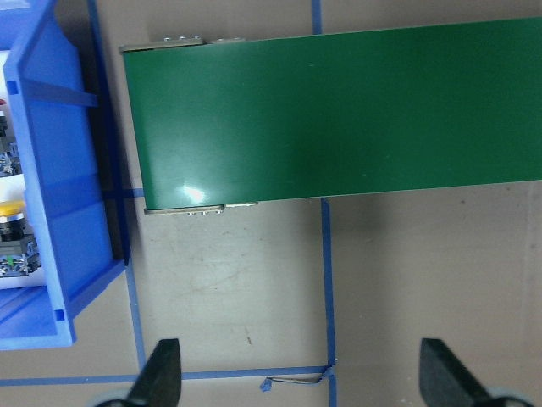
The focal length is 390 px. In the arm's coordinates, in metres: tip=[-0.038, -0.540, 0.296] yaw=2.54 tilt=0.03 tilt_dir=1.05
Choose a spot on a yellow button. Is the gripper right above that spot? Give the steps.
Yellow button: pixel (10, 208)
Going straight down, the gripper lands at: (285, 217)
Gap right in the picture ≈ -0.284 m
Gap up in the picture ≈ 0.026 m
Picture right, in the arm's axes = (cos(yaw), sin(yaw)) = (cos(2.54), sin(2.54)) = (-0.824, 0.566)
Picture up, in the arm's axes = (-sin(yaw), cos(yaw)) = (-0.566, -0.824)
Move = gap right × picture right + gap up × picture up = -0.284 × (-0.824, 0.566) + 0.026 × (-0.566, -0.824) = (0.219, -0.182) m
Goal = tip + move = (-0.038, -0.540) + (0.219, -0.182) = (0.181, -0.722) m
Distance to move = √(0.219² + (-0.182)²) = 0.285 m
Lined up (within 0.02 m)? 0.285 ≥ 0.02, so no
